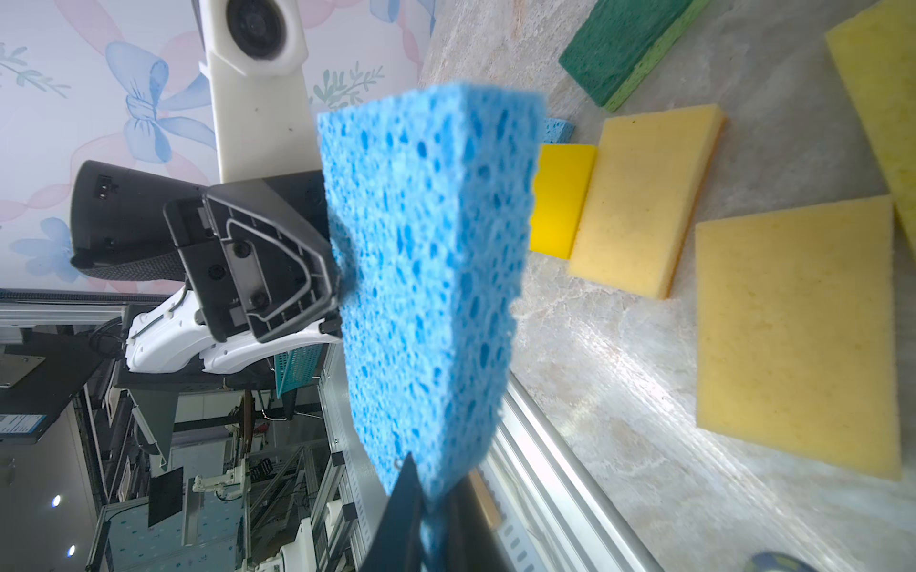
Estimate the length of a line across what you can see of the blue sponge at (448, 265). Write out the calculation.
Real size ≈ 7.0 cm
Edges: (428, 89), (472, 467)
Size in pixels = √((472 - 428)² + (467 - 89)²) = 381 px
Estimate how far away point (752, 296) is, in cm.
17.4
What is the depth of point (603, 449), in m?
0.255
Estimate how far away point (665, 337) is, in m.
0.224
